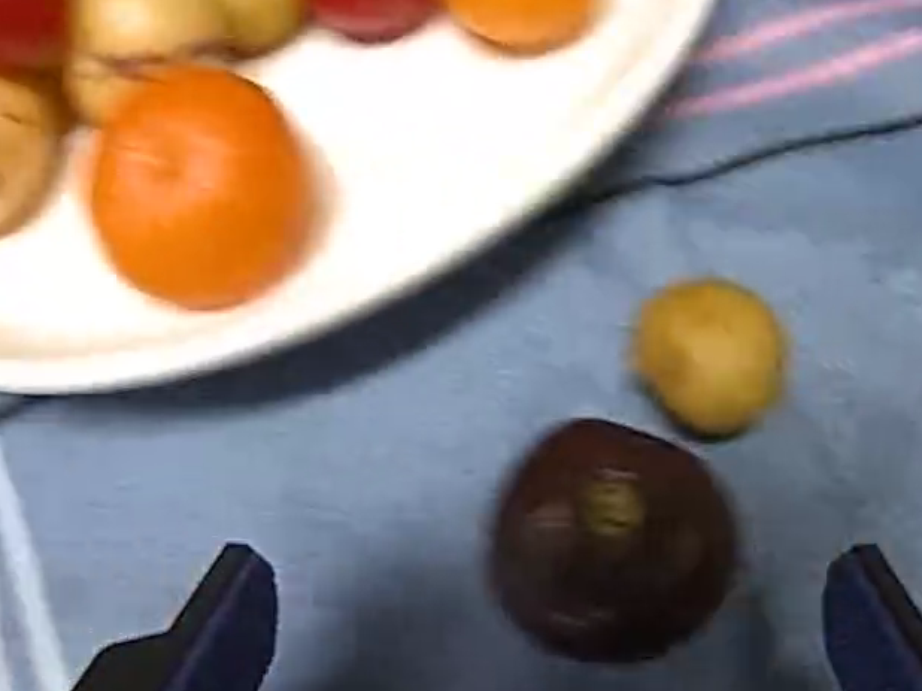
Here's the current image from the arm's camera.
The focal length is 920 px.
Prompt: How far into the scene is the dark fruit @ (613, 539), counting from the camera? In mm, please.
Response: Close to 141 millimetres.

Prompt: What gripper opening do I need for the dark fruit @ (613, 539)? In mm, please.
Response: About 40 millimetres across.

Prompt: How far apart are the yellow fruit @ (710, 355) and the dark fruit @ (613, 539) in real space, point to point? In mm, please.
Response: approx 36 millimetres

